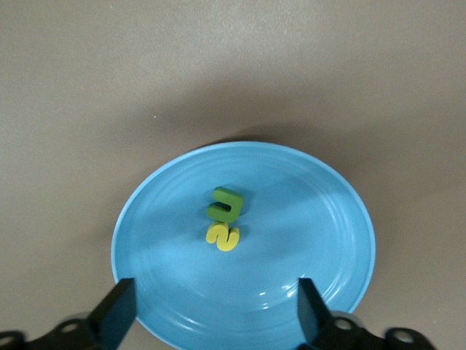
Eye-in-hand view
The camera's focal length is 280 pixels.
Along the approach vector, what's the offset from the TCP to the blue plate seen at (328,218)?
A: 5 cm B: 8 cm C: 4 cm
A
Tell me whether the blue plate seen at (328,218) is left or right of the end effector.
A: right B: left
A
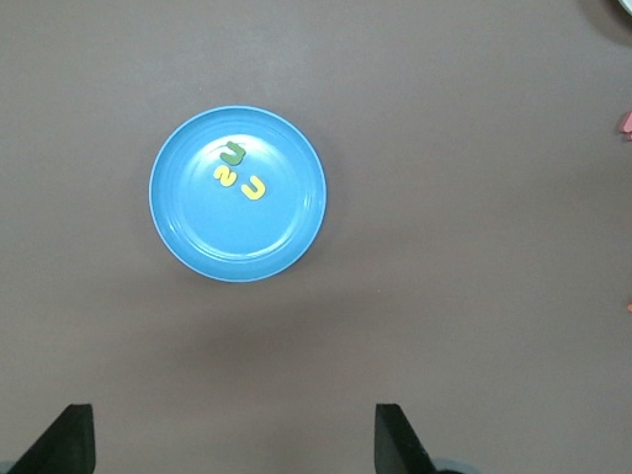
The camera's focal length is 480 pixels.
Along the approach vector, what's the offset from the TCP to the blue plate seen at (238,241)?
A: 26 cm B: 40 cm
B
